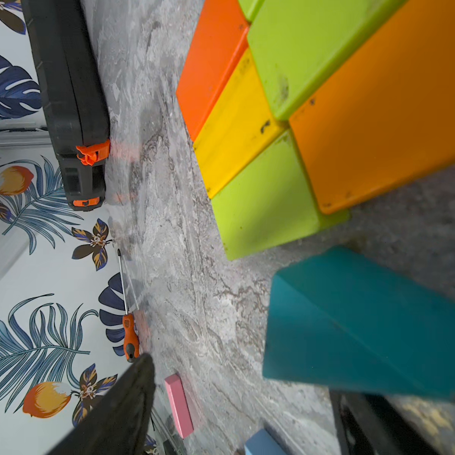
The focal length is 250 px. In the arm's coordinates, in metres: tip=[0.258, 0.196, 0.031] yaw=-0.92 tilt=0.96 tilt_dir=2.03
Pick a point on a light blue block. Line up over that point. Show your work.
Light blue block: pixel (264, 441)
Where the gripper would land: (300, 334)
Offset right in the picture ~ -0.017 m
Offset up in the picture ~ -0.078 m
Picture right, in the arm's axes = (cos(yaw), sin(yaw)) = (cos(-0.92), sin(-0.92)) = (0.606, -0.796)
Picture up, in the arm's axes = (-sin(yaw), cos(yaw)) = (0.796, 0.606)
Move = offset right * picture right + offset up * picture up = -0.017 * (0.606, -0.796) + (-0.078) * (0.796, 0.606) = (-0.072, -0.034) m
New position = tip + move = (0.258, 0.196) + (-0.072, -0.034) = (0.186, 0.162) m
Length of the move = sqrt((-0.072)**2 + (-0.034)**2) = 0.080 m
Lined up already (within 0.02 m)? 0.080 >= 0.02, so no
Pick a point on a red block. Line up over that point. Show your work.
Red block: pixel (218, 46)
Where the gripper would land: (300, 334)
Offset right in the picture ~ -0.034 m
Offset up in the picture ~ 0.107 m
Picture right, in the arm's axes = (cos(yaw), sin(yaw)) = (cos(-0.92), sin(-0.92)) = (0.606, -0.796)
Picture up, in the arm's axes = (-sin(yaw), cos(yaw)) = (0.796, 0.606)
Move = offset right * picture right + offset up * picture up = -0.034 * (0.606, -0.796) + 0.107 * (0.796, 0.606) = (0.065, 0.092) m
New position = tip + move = (0.258, 0.196) + (0.065, 0.092) = (0.323, 0.288) m
Length of the move = sqrt(0.065**2 + 0.092**2) = 0.113 m
Lined up already (within 0.02 m)? 0.113 >= 0.02, so no
